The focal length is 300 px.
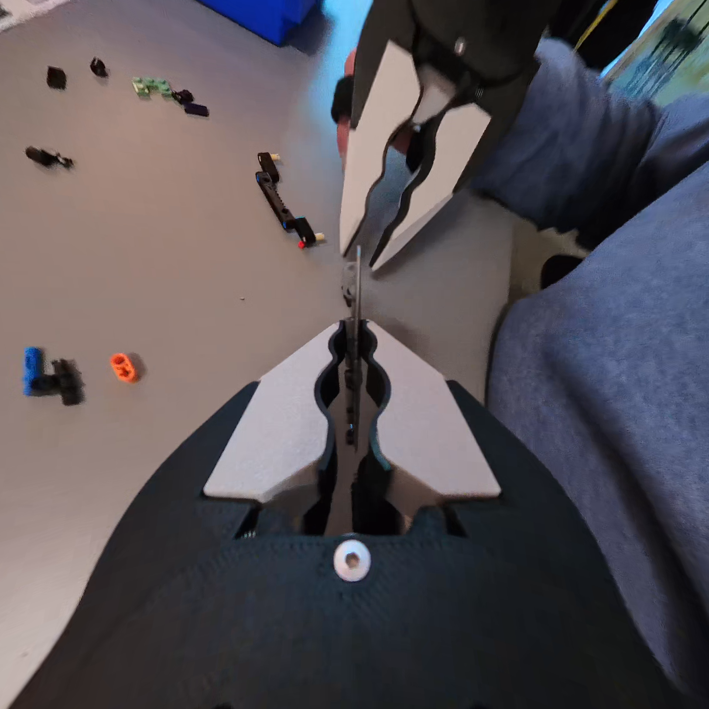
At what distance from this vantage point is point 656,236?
19.2 centimetres

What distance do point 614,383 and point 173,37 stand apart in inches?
16.65

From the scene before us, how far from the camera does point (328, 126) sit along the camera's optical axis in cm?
28.2

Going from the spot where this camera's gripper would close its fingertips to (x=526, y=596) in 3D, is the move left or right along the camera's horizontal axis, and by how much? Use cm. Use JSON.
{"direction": "right", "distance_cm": 2.6}

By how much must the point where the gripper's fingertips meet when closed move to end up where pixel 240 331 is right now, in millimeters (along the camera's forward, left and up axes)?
(35, 72, -1)

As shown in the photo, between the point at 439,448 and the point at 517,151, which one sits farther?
the point at 517,151

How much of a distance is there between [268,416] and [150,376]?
11.8 centimetres

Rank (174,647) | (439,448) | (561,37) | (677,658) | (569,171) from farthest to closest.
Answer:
1. (561,37)
2. (569,171)
3. (677,658)
4. (439,448)
5. (174,647)

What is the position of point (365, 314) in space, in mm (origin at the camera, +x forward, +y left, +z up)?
(222, -8, 30)

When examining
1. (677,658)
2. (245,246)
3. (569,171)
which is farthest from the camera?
(569,171)

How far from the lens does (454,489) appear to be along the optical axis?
6.4 centimetres

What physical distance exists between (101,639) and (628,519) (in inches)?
7.90

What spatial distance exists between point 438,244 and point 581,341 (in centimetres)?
14.6

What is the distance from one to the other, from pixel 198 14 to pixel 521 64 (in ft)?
1.013

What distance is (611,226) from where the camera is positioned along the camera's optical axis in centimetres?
30.8

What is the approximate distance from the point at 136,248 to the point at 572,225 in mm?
408

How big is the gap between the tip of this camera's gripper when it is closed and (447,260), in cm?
16.4

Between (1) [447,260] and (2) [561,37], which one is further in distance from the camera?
(2) [561,37]

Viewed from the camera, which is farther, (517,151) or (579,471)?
(517,151)

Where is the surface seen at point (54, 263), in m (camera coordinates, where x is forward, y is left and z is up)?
(0.165, 0.167, 0.050)

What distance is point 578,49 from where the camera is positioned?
4.413ft

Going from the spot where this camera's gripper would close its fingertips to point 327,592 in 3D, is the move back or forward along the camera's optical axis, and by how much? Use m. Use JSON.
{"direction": "back", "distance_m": 0.106}

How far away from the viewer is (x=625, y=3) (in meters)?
1.257

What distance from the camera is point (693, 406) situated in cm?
13.8

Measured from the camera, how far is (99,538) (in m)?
0.132

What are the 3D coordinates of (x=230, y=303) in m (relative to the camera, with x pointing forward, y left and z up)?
(0.191, 0.079, 0.033)

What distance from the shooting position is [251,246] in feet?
0.690
